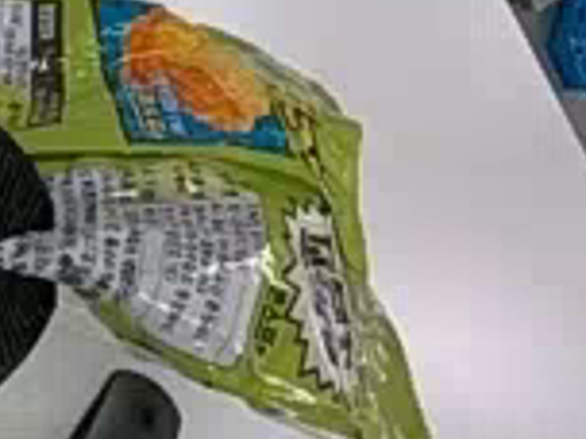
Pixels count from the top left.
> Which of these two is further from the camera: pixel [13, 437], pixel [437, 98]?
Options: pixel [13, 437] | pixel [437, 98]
pixel [437, 98]
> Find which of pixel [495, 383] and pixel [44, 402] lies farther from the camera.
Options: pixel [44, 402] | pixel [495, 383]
pixel [495, 383]
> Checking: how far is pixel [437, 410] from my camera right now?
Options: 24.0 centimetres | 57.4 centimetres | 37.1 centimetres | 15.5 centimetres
57.4 centimetres
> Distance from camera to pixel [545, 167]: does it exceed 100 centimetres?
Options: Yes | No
No
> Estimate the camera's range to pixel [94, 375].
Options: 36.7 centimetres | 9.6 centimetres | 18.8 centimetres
36.7 centimetres
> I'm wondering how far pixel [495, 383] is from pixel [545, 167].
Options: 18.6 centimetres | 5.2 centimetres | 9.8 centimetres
18.6 centimetres
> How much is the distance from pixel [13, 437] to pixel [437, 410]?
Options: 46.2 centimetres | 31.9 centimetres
31.9 centimetres
